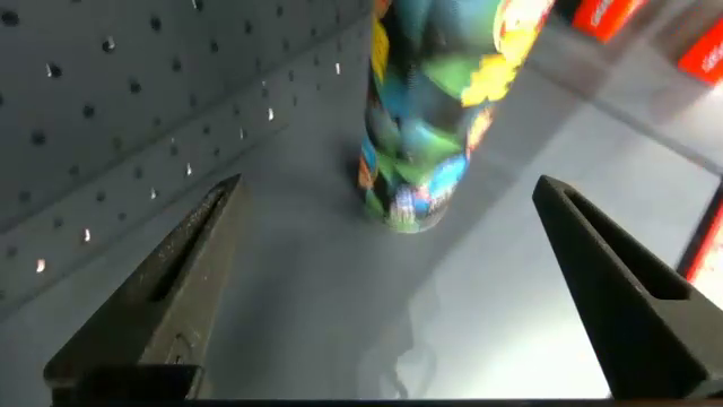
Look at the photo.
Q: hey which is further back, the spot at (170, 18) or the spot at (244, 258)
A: Ranking the spot at (170, 18) and the spot at (244, 258) by depth, the farther comes out as the spot at (244, 258).
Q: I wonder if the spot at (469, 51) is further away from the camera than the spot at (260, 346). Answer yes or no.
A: No.
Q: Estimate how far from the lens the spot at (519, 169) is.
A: From the lens, the spot at (519, 169) is about 28.5 centimetres away.
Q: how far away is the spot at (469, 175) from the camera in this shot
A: Along the camera's viewing axis, the spot at (469, 175) is 27.7 centimetres out.
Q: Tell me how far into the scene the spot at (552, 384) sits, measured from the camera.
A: From where the picture was taken, the spot at (552, 384) is about 21.1 centimetres away.
